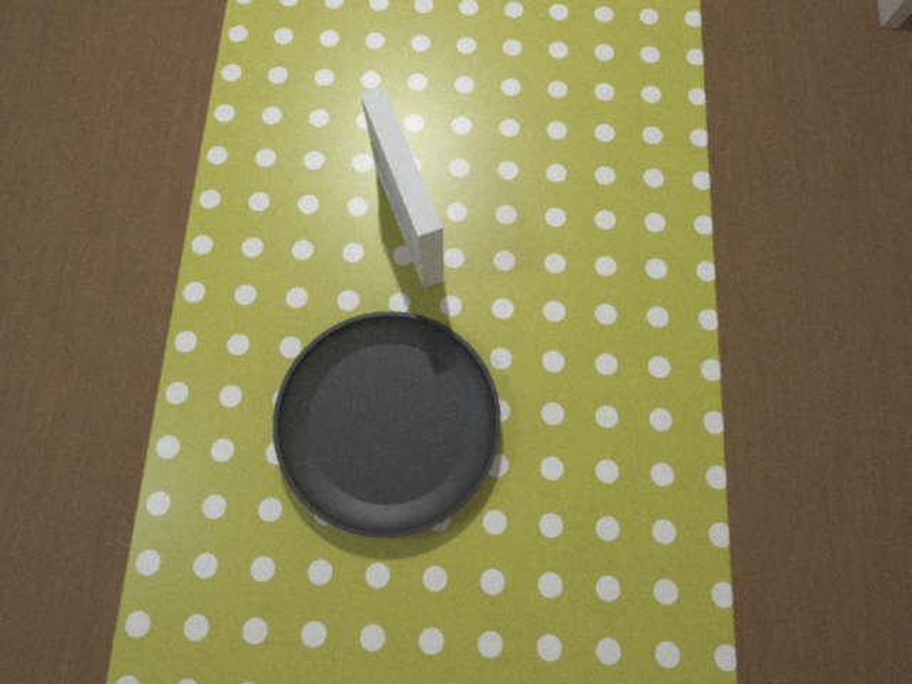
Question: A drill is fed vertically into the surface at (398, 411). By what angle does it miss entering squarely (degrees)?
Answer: 0°

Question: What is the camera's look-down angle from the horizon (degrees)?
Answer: 74°

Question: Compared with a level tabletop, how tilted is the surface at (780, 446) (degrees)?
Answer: 0°

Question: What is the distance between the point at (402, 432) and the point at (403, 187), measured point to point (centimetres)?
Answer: 22 cm

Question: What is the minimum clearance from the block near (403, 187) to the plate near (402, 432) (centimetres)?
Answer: 3 cm

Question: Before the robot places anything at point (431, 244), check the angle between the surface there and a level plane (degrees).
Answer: 90°

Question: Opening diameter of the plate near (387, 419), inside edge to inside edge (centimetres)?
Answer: 19 cm

